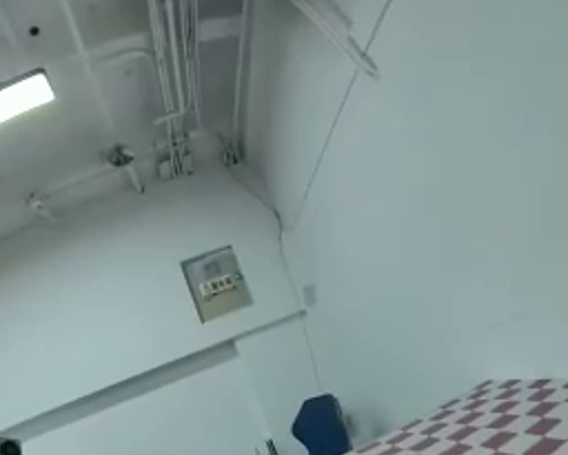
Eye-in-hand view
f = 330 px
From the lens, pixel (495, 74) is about eighty-eight centimetres away.
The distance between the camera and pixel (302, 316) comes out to two hundred eighty-four centimetres.
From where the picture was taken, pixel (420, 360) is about one hundred forty-seven centimetres away.
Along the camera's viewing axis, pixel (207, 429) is two hundred thirty centimetres out.
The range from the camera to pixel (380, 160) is one hundred fifty centimetres.
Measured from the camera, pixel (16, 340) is two hundred thirty centimetres away.
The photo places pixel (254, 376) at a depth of two hundred fifty-four centimetres.
